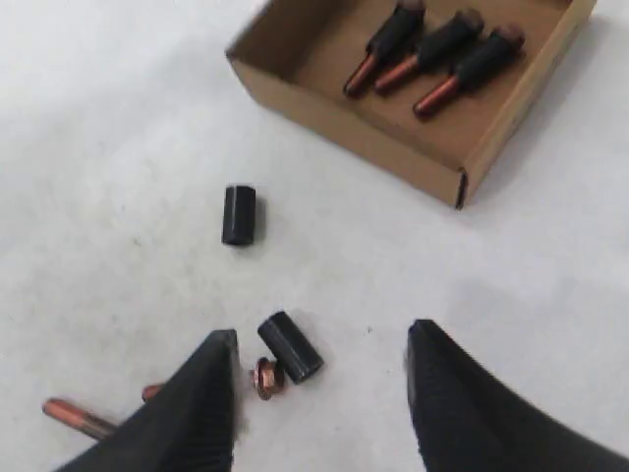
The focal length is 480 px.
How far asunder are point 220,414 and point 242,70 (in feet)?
0.777

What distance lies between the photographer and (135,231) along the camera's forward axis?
0.311 metres

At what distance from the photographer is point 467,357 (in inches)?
3.87

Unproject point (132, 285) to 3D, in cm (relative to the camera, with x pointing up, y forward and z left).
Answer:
(-4.3, 29.5, 11.3)

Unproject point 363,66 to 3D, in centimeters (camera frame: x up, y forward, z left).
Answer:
(9.7, 31.6, -2.9)

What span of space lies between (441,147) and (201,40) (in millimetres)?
206

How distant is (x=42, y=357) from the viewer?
287 millimetres

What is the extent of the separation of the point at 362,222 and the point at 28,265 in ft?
0.720

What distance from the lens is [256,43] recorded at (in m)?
0.294

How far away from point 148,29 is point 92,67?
54 mm

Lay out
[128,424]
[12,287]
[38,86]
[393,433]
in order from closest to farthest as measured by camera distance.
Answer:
1. [128,424]
2. [393,433]
3. [12,287]
4. [38,86]

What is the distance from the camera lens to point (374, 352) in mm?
248

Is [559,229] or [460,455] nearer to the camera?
[460,455]

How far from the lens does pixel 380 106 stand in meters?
0.313

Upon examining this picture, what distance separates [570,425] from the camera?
21.9 centimetres

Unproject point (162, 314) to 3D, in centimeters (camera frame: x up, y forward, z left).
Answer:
(-5.7, 28.3, 9.1)

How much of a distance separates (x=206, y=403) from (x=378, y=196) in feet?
0.679

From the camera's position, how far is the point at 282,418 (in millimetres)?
246

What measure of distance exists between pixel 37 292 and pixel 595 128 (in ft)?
1.135

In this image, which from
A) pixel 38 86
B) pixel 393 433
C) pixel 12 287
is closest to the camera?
pixel 393 433

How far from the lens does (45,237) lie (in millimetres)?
324

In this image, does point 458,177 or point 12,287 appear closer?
point 458,177
